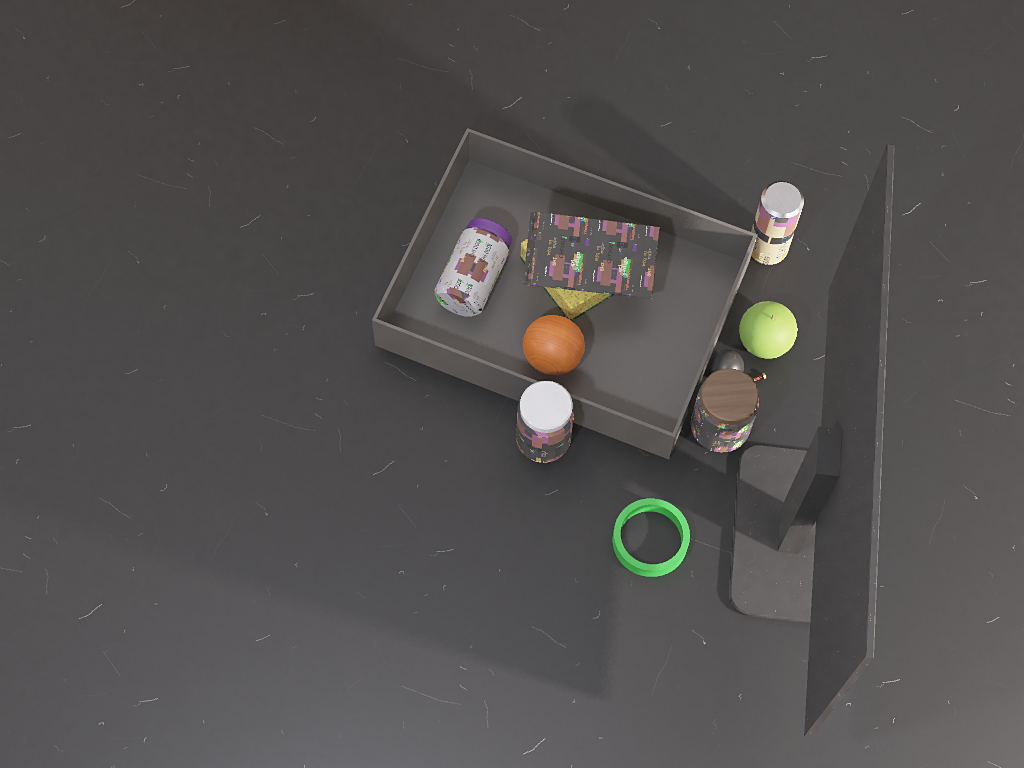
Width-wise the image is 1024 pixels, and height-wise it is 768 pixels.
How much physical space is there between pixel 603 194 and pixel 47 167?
739 mm

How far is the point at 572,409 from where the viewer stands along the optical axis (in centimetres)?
213.6

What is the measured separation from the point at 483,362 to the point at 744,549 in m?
0.390

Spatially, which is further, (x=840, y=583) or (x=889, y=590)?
(x=889, y=590)

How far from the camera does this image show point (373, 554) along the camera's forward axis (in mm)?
2157

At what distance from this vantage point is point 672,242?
2.330 metres

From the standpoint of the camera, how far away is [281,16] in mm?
2464

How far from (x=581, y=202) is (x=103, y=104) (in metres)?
0.660

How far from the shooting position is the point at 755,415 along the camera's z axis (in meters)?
2.147

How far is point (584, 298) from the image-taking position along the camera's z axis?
225.0cm

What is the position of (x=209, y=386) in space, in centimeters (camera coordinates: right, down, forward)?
(-38.1, 0.3, 224.2)

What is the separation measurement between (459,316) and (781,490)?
0.464m

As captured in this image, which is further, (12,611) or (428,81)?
(428,81)

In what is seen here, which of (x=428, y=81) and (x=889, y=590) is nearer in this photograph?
(x=889, y=590)

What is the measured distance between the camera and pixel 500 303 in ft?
7.516

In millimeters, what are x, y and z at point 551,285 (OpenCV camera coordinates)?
(49, -122, 2200)

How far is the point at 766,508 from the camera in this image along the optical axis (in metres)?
2.178
